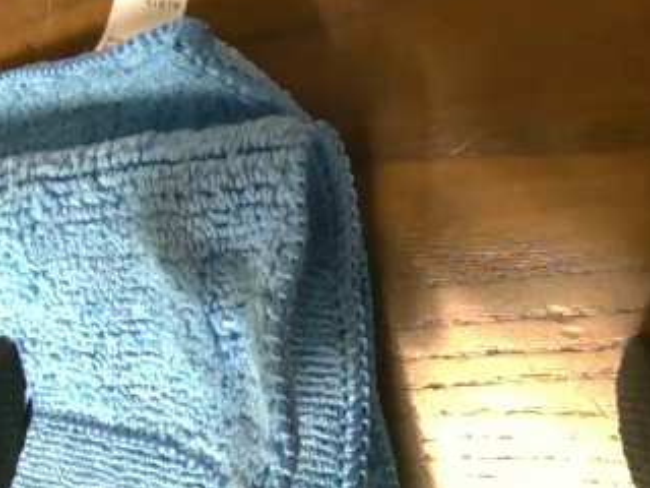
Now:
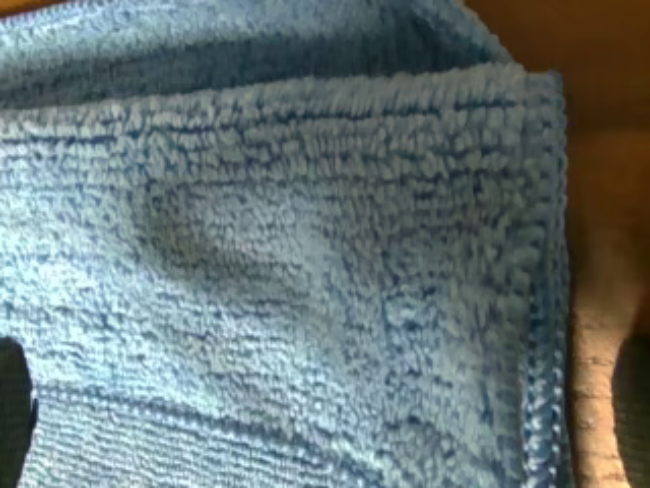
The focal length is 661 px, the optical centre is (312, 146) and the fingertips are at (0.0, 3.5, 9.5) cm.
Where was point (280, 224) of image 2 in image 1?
[135, 253]
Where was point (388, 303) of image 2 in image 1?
[212, 316]
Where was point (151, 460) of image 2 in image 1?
[70, 471]
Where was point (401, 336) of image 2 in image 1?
[226, 344]
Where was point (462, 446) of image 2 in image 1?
[262, 433]
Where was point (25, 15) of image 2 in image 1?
out of view
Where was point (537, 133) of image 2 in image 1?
[293, 171]
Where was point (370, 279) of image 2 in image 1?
[194, 296]
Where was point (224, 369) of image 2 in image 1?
[113, 381]
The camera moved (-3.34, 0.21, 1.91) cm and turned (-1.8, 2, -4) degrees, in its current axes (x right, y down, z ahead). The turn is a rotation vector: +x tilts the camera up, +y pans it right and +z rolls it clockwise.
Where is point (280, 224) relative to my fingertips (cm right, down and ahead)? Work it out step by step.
In image 1: (135, 253)
Lens distortion: small
Corrected for the turn = (135, 253) rotated by (1.8, -2, 4) degrees = (104, 219)
Shift in x = 104 − 280 = -176 px
Pixels from centre = 104 − 312 = -208 px
Depth = (focal length × move right − pixels from centre × move ahead) / shift = (661 × (-3.34) − (-208) × 1.91) / (-176) = (-2207.74 − (-397.28)) / (-176) = -1810.46 / (-176) = 10.3 cm
Right of the camera = (x − centre x) × depth / focal length = (280 − 312) × 10.3 / 661 = -0.5 cm
Down from the camera = (y − centre y) × depth / focal length = (224 − 146) × 10.3 / 661 = 1.2 cm
Offset = (right, down, depth) − fingertips = (-0.5, 1.2, 10.3) − (0.0, 3.5, 9.5) = (-0.5, -2.3, 0.8) cm
Between the fingers? no
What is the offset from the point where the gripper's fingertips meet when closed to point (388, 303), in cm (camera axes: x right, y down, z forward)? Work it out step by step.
In image 1: (212, 316)
Lens distortion: small
Corrected for the turn = (212, 316) rotated by (1.8, -2, 4) degrees = (178, 287)
Shift in x = 178 − 388 = -210 px
Pixels from centre = 178 − 312 = -134 px
Depth = (focal length × move right − pixels from centre × move ahead) / shift = (661 × (-3.34) − (-134) × 1.91) / (-210) = (-2207.74 − (-255.94)) / (-210) = -1951.8 / (-210) = 9.3 cm
Right of the camera = (x − centre x) × depth / focal length = (388 − 312) × 9.3 / 661 = 1.1 cm
Down from the camera = (y − centre y) × depth / focal length = (303 − 146) × 9.3 / 661 = 2.2 cm
Offset = (right, down, depth) − fingertips = (1.1, 2.2, 9.3) − (0.0, 3.5, 9.5) = (1.1, -1.3, -0.2) cm
Between the fingers? maybe
